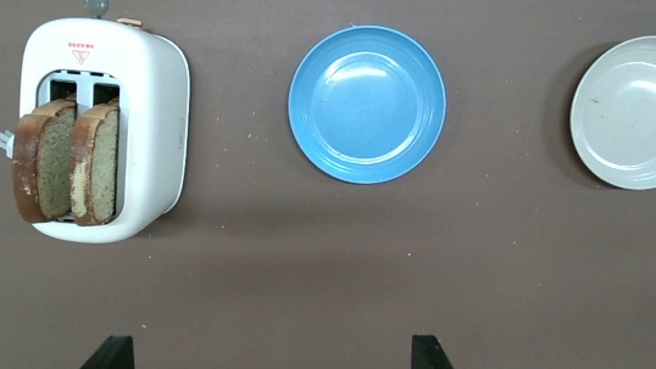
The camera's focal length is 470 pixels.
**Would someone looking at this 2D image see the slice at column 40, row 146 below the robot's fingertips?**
No.

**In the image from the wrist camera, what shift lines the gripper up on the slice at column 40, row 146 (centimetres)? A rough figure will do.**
21 centimetres to the left and 6 centimetres up, then it's aligned.

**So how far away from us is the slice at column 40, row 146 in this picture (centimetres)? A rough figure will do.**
39 centimetres, roughly.

